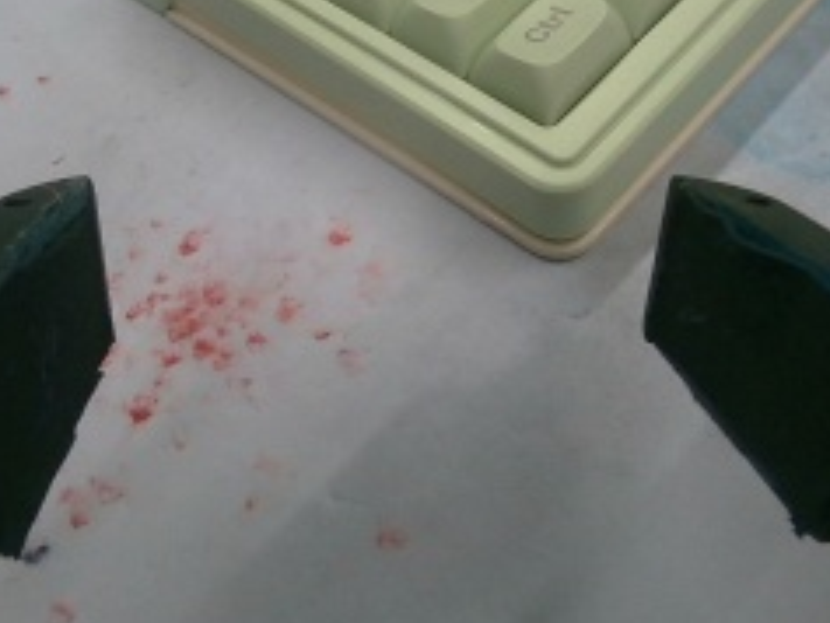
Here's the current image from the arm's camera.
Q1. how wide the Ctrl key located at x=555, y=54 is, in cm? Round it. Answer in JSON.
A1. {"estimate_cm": 2}

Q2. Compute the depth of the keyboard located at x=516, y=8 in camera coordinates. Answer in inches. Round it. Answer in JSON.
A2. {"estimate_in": 5}

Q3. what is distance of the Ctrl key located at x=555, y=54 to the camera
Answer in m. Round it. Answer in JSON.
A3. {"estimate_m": 0.12}

